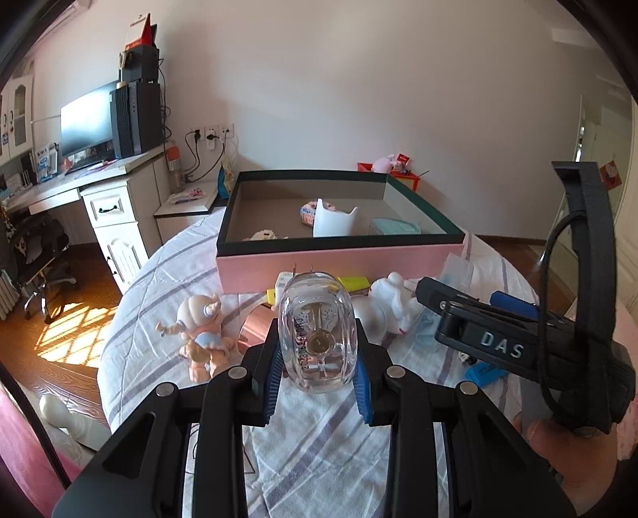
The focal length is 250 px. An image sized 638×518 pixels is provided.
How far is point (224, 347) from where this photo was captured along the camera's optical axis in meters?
0.165

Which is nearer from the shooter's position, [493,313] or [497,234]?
[493,313]

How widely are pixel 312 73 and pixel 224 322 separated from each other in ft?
4.519

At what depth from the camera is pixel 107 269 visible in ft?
4.089

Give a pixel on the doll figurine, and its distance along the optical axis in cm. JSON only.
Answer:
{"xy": [201, 333], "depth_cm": 17.1}

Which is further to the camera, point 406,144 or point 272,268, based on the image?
point 406,144

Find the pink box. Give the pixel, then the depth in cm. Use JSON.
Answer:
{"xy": [339, 263], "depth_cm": 24.1}

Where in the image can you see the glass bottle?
[318, 345]

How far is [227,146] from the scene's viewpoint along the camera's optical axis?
122.5 centimetres

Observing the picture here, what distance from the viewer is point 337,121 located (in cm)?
123.8

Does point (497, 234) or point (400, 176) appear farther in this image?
point (497, 234)

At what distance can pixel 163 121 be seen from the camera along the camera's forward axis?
1039 mm

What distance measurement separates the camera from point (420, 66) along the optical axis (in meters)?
1.046

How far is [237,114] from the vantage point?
1.129 m

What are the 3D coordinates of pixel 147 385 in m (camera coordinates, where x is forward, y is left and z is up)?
(0.142, 0.130, -0.097)

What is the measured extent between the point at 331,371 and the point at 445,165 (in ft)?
5.904

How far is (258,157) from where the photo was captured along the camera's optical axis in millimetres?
1297

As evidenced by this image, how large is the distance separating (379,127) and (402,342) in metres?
1.426

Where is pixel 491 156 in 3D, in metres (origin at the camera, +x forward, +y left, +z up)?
(1.439, -1.407, 0.839)

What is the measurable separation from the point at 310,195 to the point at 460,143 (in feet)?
5.203
